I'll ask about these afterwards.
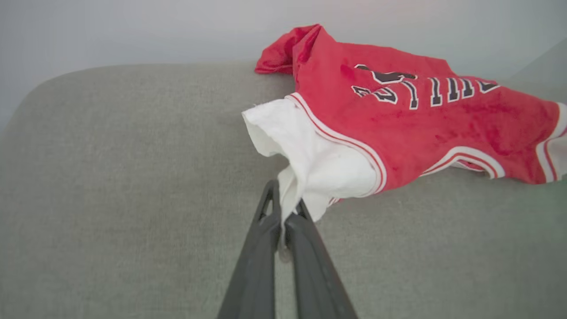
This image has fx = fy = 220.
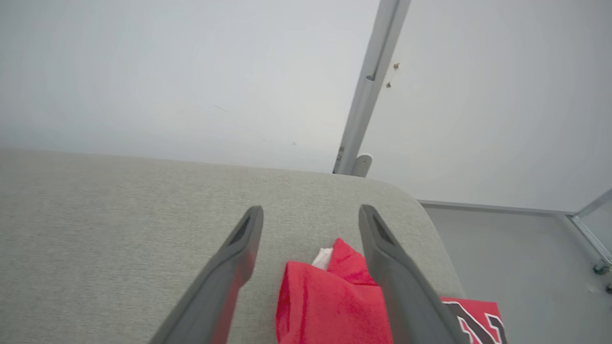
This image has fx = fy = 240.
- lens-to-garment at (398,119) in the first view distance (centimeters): 23
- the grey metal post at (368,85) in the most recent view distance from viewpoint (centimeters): 50
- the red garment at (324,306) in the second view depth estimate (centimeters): 20
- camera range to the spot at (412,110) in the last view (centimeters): 56
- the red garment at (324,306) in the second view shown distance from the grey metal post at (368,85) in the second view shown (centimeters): 44
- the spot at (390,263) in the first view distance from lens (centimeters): 20
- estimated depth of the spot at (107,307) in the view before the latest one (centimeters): 17
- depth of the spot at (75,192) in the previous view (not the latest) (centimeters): 21
